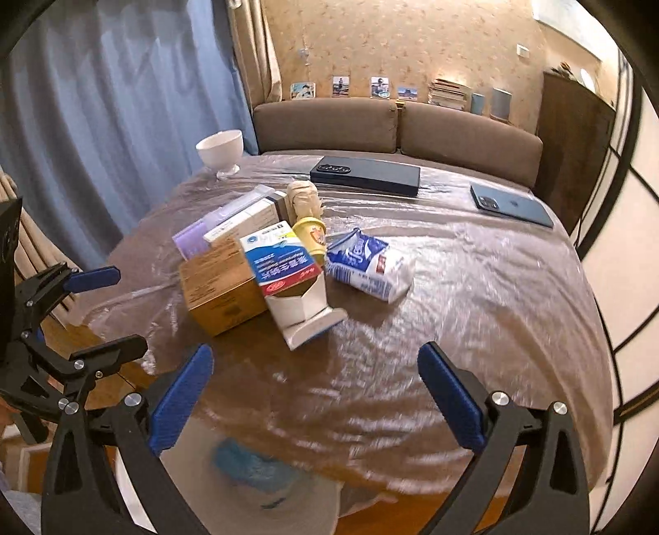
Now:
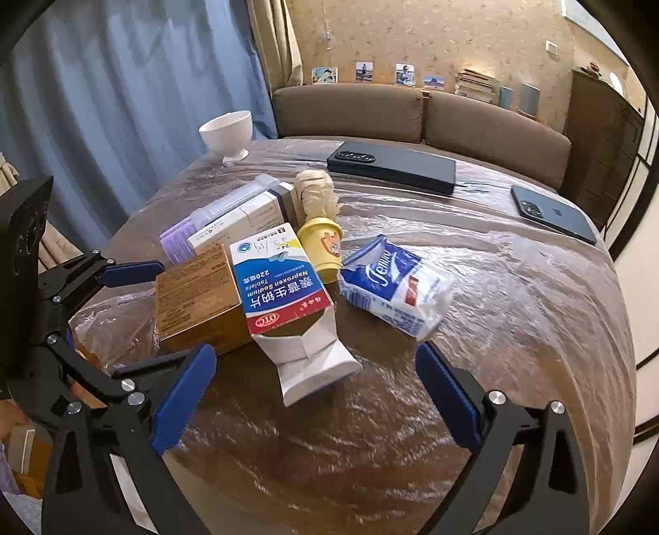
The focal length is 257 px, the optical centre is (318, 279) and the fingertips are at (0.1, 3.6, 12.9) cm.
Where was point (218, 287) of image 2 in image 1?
[234, 267]
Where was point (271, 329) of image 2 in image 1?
[279, 292]
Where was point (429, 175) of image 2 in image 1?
[397, 181]
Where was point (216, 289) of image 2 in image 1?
[233, 269]
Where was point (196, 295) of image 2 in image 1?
[217, 274]
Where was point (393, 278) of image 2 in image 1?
[366, 256]
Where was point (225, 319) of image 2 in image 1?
[243, 289]
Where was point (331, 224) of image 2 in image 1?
[317, 221]
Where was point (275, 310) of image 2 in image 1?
[281, 279]
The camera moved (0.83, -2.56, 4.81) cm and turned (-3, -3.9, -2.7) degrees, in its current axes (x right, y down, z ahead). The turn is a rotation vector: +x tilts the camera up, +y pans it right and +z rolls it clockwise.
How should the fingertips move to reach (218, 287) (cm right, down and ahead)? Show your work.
In image 1: (234, 267)
Lens distortion: small
Without the rotation = (234, 267) rotated by (3, 3.9, 2.7) degrees = (254, 250)
Shift in y = 250 − 287 = -37 px
Pixels from centre = 250 − 279 = -29 px
Depth = (focal length × move down − pixels from centre × move ahead) / shift = (257 × (-2.56) − (-29) × 4.81) / (-37) = (-657.92 − (-139.49)) / (-37) = -518.43 / (-37) = 14.0 cm
Right of the camera ≈ -5.8 cm
Down from the camera ≈ 0.5 cm
From the fingertips = (right, down, depth) − fingertips = (-5.8, 0.5, 14.0) − (0.1, 3.6, 12.9) = (-5.9, -3.1, 1.1) cm
Between the fingers? no
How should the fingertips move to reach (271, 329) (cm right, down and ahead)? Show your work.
In image 1: (279, 292)
Lens distortion: small
Without the rotation = (279, 292) rotated by (3, 3.9, 2.7) degrees = (297, 277)
Shift in y = 277 − 329 = -52 px
Pixels from centre = 277 − 279 = -2 px
Depth = (focal length × move down − pixels from centre × move ahead) / shift = (257 × (-2.56) − (-2) × 4.81) / (-52) = (-657.92 − (-9.62)) / (-52) = -648.3 / (-52) = 12.5 cm
Right of the camera = (x − centre x) × depth / focal length = (271 − 318) × 12.5 / 257 = -2.3 cm
Down from the camera = (y − centre y) × depth / focal length = (329 − 279) × 12.5 / 257 = 2.4 cm
From the fingertips = (right, down, depth) − fingertips = (-2.3, 2.4, 12.5) − (0.1, 3.6, 12.9) = (-2.4, -1.2, -0.4) cm
Between the fingers? maybe
